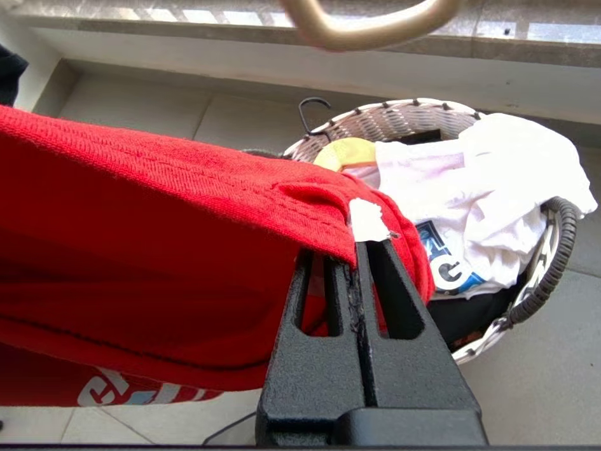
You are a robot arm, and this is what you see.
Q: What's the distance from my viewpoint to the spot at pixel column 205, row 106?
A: 115 centimetres.
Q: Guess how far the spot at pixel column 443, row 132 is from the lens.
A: 58 centimetres.
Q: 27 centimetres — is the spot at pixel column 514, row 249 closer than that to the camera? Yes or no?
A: No.
